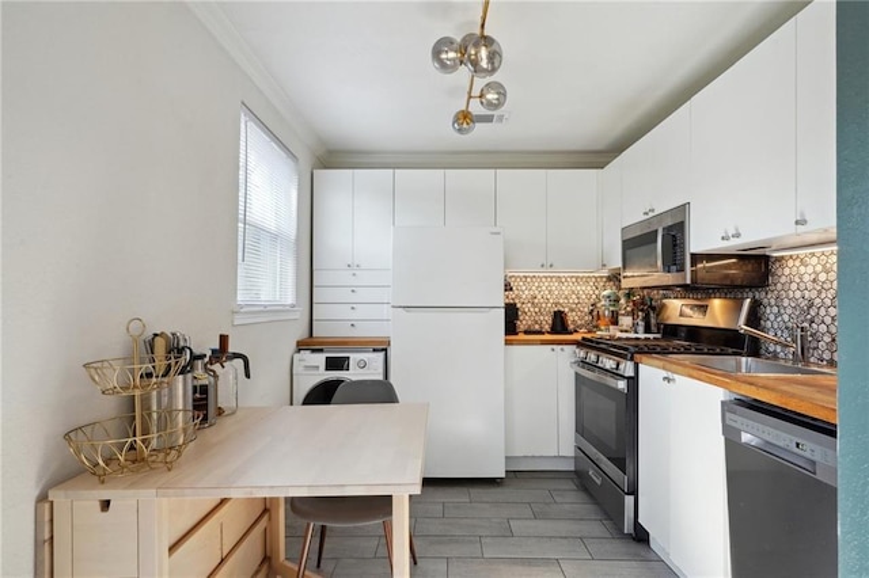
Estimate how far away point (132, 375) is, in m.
1.355
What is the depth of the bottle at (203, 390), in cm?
163.5
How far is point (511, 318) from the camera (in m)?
3.758
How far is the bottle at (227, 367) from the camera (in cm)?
200.4
